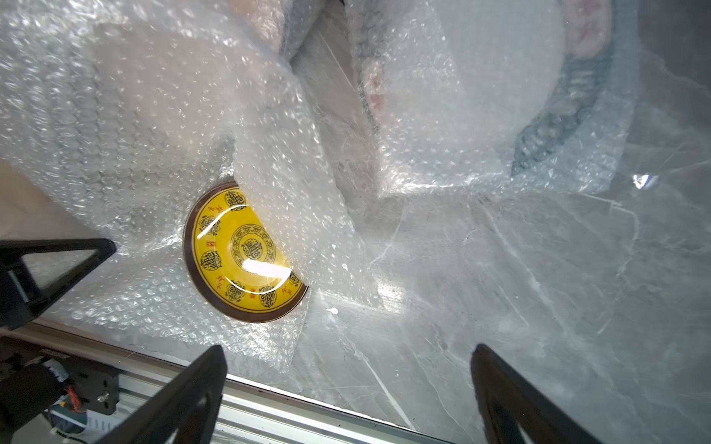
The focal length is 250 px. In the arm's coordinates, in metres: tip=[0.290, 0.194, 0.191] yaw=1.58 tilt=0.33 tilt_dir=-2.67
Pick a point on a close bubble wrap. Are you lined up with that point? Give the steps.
Close bubble wrap: at (134, 84)
Where the gripper would land: (376, 238)
Offset right in the picture ~ -0.139 m
Offset up in the picture ~ 0.113 m
Picture right, in the arm's axes = (cos(yaw), sin(yaw)) = (cos(1.58), sin(1.58)) = (-0.009, 1.000)
Picture up, in the arm's axes = (-sin(yaw), cos(yaw)) = (-1.000, -0.009)
Move = offset right * picture right + offset up * picture up = -0.139 * (-0.009, 1.000) + 0.113 * (-1.000, -0.009) = (-0.112, -0.140) m
Goal = tip + move = (0.290, 0.194) + (-0.112, -0.140) = (0.178, 0.054) m
Distance to move = sqrt((-0.112)**2 + (-0.140)**2) = 0.179 m
Lined up (within 0.02 m)? 0.179 >= 0.02, so no
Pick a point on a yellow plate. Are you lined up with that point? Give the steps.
Yellow plate: at (245, 279)
Where the gripper would land: (376, 238)
Offset right in the picture ~ -0.149 m
Offset up in the picture ~ -0.050 m
Picture right, in the arm's axes = (cos(yaw), sin(yaw)) = (cos(1.58), sin(1.58)) = (-0.009, 1.000)
Picture up, in the arm's axes = (-sin(yaw), cos(yaw)) = (-1.000, -0.009)
Move = offset right * picture right + offset up * picture up = -0.149 * (-0.009, 1.000) + (-0.050) * (-1.000, -0.009) = (0.051, -0.149) m
Goal = tip + move = (0.290, 0.194) + (0.051, -0.149) = (0.341, 0.045) m
Distance to move = sqrt(0.051**2 + (-0.149)**2) = 0.157 m
Lined up (within 0.02 m)? 0.157 >= 0.02, so no
